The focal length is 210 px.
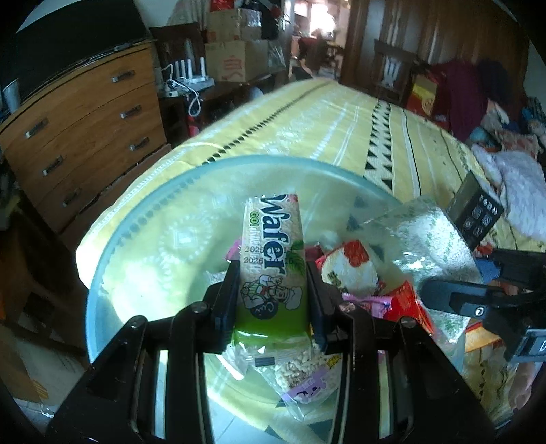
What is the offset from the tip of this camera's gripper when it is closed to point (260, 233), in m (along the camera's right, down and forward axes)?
(-0.005, -0.026, -0.014)

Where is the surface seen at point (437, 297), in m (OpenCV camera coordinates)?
(0.089, 0.042, 0.079)

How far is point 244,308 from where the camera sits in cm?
9.1

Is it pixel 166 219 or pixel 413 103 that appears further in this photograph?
pixel 413 103

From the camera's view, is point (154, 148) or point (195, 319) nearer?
point (195, 319)

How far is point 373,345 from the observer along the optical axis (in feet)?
0.17

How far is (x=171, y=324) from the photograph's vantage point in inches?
2.67

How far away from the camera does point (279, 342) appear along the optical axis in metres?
0.09

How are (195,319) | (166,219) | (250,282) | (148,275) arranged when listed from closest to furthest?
(195,319)
(250,282)
(148,275)
(166,219)

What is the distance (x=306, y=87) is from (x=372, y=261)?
3.055 feet

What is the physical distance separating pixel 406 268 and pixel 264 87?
6.078 ft

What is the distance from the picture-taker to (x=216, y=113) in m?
1.18

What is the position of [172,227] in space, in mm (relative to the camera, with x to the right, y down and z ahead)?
(-149, 16, 299)

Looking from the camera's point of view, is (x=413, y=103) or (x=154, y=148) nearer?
(x=154, y=148)

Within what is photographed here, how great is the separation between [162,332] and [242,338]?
3.8 centimetres

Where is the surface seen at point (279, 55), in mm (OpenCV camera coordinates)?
(97, -1536, 1565)

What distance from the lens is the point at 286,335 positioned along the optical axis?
0.08 meters

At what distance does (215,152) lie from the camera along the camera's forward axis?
0.45m

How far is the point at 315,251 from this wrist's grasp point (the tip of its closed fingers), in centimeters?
16.4

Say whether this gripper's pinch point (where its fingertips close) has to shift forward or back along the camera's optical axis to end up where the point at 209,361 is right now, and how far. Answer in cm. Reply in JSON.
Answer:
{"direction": "forward", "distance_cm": 6.1}

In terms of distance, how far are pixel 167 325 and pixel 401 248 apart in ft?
0.37

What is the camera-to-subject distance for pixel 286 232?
11.6 cm

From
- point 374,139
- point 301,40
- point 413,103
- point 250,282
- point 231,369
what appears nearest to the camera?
point 250,282

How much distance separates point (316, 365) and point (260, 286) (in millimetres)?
159

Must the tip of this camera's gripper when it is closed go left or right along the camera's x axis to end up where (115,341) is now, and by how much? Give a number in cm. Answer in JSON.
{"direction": "left", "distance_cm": 5.5}

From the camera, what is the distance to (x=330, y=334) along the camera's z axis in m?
0.07

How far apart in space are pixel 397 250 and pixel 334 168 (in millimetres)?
190
